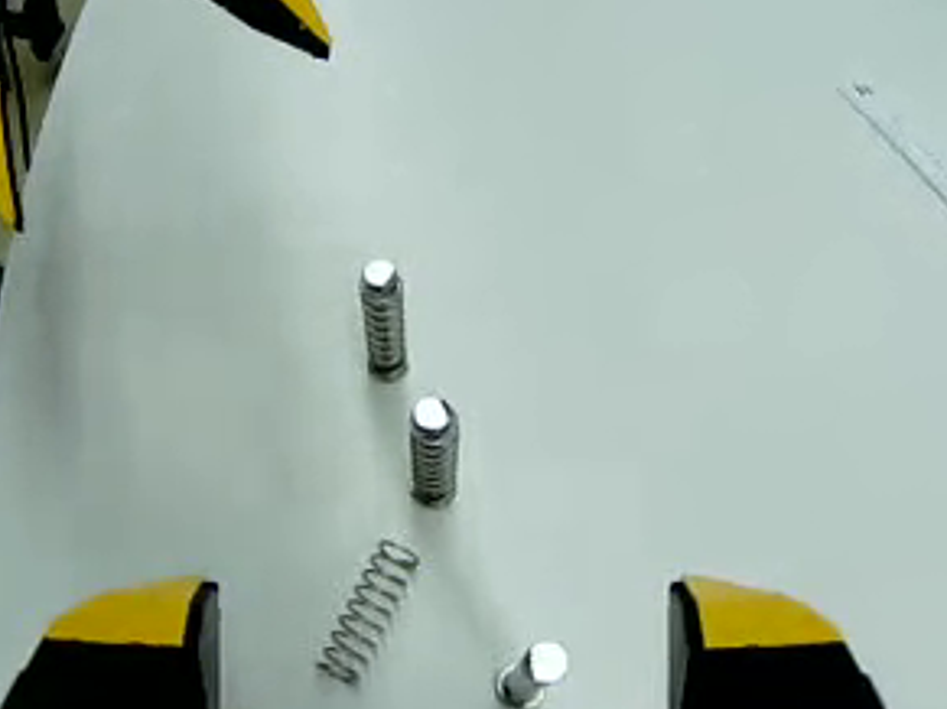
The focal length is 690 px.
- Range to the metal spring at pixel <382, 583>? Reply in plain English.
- 226 mm or so.
